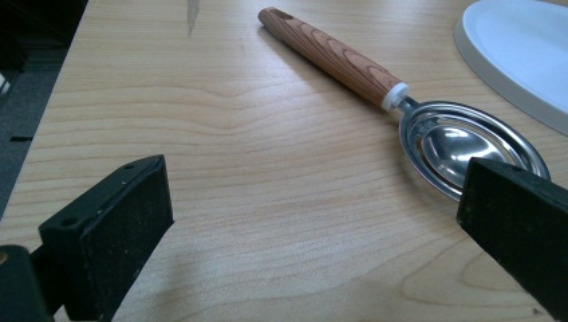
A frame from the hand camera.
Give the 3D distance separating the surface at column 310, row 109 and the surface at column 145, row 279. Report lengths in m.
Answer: Approx. 0.116 m.
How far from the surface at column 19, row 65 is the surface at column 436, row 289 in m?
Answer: Approx. 1.323 m.
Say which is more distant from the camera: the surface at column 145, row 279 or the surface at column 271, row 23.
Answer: The surface at column 271, row 23.
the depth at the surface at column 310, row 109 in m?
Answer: Approx. 0.168 m.
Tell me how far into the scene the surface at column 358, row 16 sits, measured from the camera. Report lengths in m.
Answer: Approx. 0.249 m.
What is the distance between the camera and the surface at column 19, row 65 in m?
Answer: Approx. 0.964 m.
